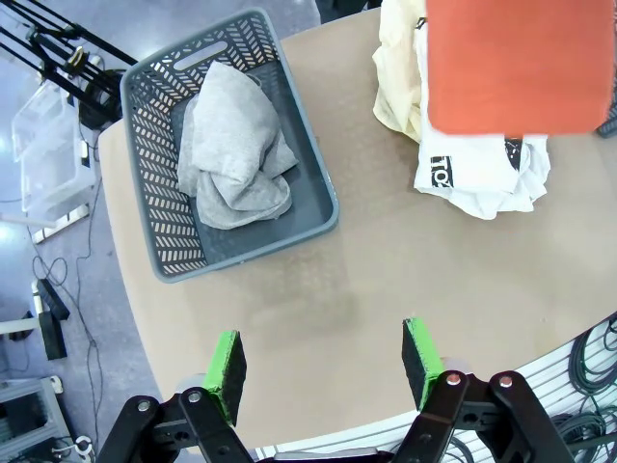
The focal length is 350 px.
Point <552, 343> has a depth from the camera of 40.2 cm.
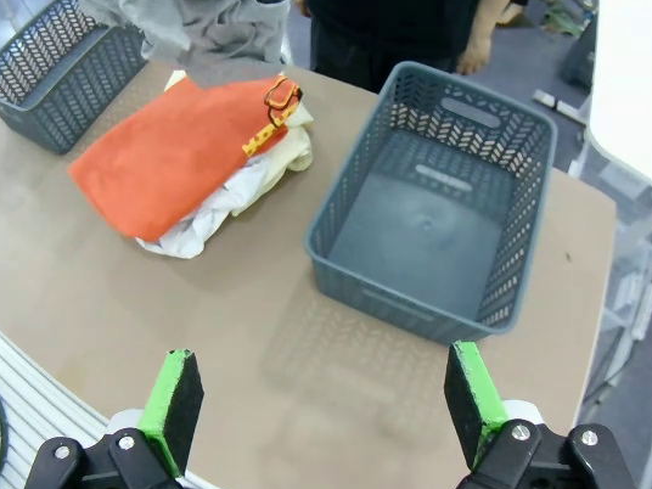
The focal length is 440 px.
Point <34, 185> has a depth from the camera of 59.6 cm.
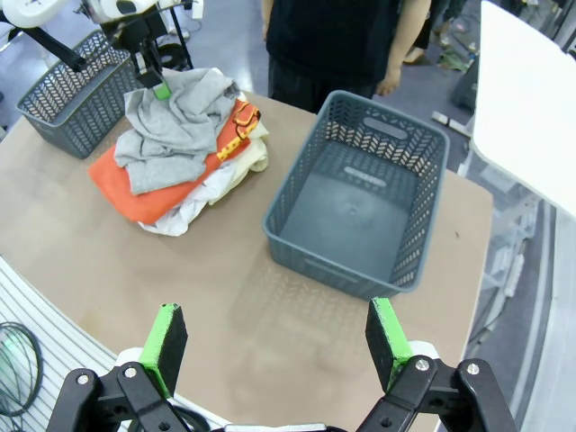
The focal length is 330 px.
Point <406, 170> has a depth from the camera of 61.8 cm.
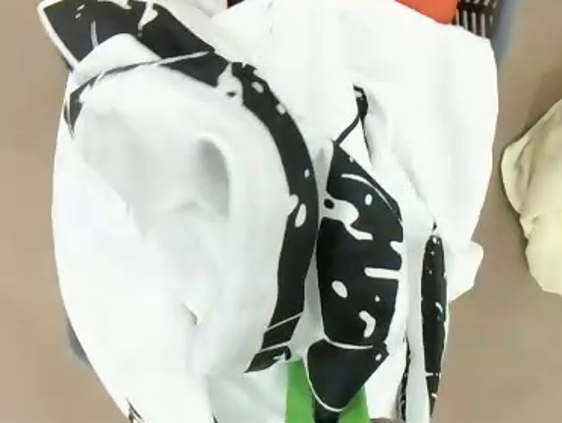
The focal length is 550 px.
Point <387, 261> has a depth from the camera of 12.4 cm.
